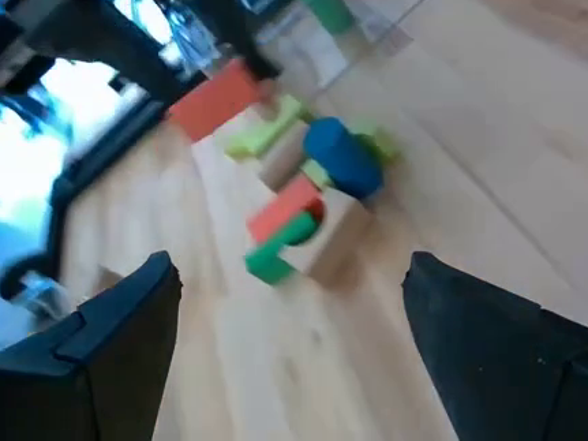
Question: A person faces the camera. To push the green cylinder at [325, 3] toward the orange block at [223, 97], which way should they slide it, their left or right?
Answer: right

Question: In 'the orange block at [223, 97] is ___ the camera than the green cylinder at [325, 3]', which phrase, closer to or farther from, would make the sentence right?
Answer: closer to

Question: Would it be wrong to deny that the orange block at [223, 97] is to the right of the green cylinder at [325, 3], from the camera's perspective?
Answer: no

Question: Suppose someone stood far beyond both objects, looking straight back toward the camera. Which would be farther from them, the orange block at [223, 97] or the green cylinder at [325, 3]?
Answer: the orange block

Question: With y measured upward from the image's bottom edge, is the y of the orange block at [223, 97] greater than the y of the green cylinder at [325, 3]?
Answer: no

Question: Suppose a haze effect is added that grows stronger toward the top of the picture; which of the orange block at [223, 97] or the green cylinder at [325, 3] looks hazier?
Answer: the green cylinder

